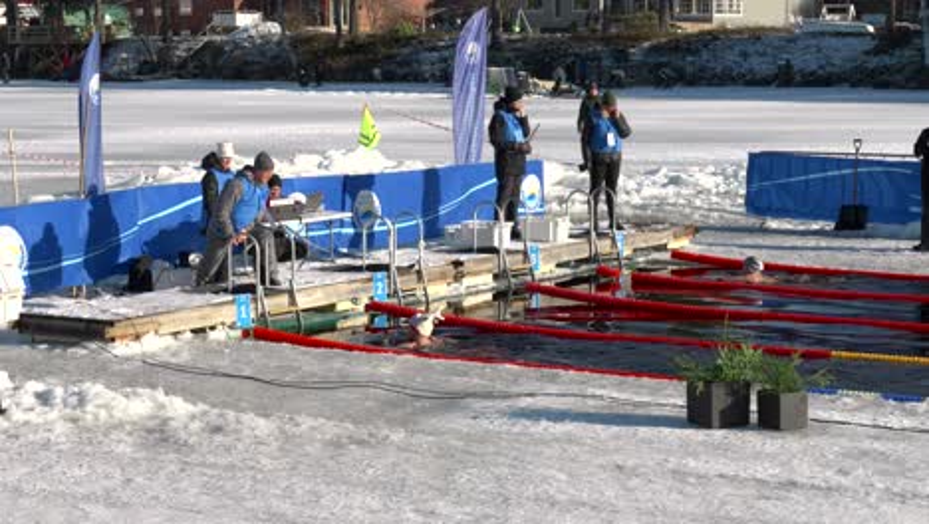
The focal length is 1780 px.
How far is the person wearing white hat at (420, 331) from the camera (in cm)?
1414.8
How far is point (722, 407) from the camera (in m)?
9.719
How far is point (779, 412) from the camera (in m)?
9.625
